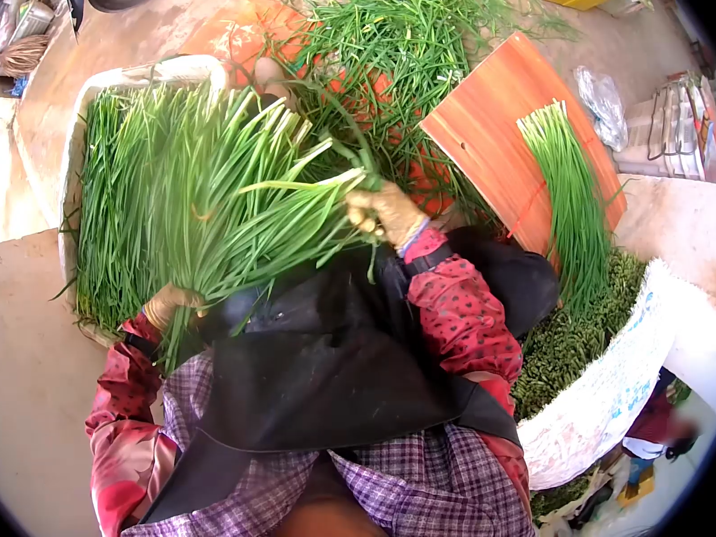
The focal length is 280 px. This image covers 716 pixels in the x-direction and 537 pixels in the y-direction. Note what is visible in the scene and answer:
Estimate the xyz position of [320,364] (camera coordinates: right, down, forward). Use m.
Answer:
(-0.032, 0.087, 0.235)

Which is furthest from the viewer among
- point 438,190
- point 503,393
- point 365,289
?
point 438,190

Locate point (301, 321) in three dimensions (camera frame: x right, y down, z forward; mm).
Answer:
(-78, 76, 378)

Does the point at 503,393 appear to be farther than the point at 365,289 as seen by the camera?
No

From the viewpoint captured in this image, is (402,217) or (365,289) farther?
(365,289)

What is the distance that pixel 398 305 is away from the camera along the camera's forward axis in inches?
18.45

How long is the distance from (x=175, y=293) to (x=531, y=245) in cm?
66.5

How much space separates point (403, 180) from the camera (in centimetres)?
70.5

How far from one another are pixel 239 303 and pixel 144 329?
0.17 meters

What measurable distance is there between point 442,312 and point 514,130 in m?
0.39

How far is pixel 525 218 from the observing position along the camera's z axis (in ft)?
1.57

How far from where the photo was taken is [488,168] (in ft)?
1.48

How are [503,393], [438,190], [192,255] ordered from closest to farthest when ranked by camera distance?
[503,393] → [192,255] → [438,190]

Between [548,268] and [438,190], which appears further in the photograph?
[438,190]

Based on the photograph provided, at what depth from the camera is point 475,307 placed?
342 millimetres

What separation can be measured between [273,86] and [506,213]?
62.7cm

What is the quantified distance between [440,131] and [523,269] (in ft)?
0.90

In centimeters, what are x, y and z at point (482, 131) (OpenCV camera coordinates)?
(23.8, -25.0, 42.8)

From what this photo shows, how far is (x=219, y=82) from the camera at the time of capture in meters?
0.33

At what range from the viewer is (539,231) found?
0.49 m

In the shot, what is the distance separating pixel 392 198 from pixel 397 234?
51 millimetres

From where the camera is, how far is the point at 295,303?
1.287 feet

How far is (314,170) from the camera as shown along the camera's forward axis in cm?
68.6
